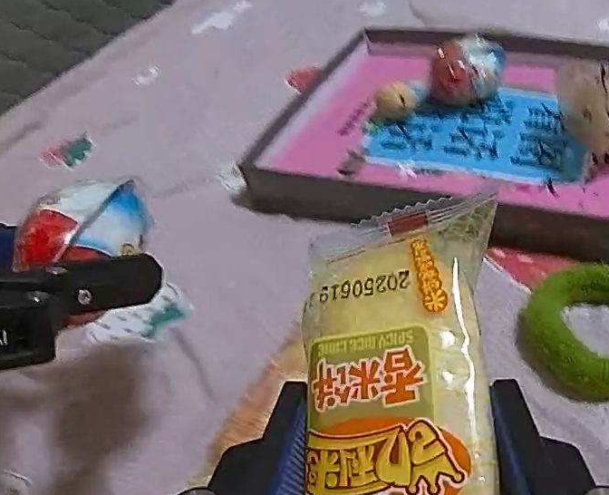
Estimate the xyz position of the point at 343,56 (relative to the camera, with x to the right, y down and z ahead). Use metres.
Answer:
(0.033, -0.177, 0.497)

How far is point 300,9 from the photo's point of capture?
2.148 ft

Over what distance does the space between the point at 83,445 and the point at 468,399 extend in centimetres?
24.6

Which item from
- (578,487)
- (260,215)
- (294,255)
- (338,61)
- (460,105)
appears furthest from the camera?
(338,61)

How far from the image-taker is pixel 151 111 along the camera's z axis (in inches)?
21.34

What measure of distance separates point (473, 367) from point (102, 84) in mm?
627

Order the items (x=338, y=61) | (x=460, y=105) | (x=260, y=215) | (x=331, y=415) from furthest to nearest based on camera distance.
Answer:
(x=338, y=61) > (x=460, y=105) > (x=260, y=215) > (x=331, y=415)

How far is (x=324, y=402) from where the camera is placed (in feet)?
0.349

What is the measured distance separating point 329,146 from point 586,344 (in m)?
0.255

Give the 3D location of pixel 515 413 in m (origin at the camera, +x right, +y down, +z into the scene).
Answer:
(0.040, 0.032, 0.098)

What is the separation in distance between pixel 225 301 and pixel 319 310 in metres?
0.220

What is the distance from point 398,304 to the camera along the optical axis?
4.37 inches

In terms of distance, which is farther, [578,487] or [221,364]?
[221,364]

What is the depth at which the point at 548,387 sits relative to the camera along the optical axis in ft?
0.762

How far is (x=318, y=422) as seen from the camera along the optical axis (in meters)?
0.105

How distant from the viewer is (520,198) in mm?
340

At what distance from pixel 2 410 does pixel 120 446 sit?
102 mm

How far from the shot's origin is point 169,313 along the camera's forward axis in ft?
1.095

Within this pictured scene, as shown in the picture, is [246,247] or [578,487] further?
[246,247]

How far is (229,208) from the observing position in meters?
0.406

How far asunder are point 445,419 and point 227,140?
410mm

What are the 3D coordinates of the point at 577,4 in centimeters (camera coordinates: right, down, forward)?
(29.1, -27.3, 51.9)

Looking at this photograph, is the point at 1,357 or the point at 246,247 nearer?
the point at 1,357
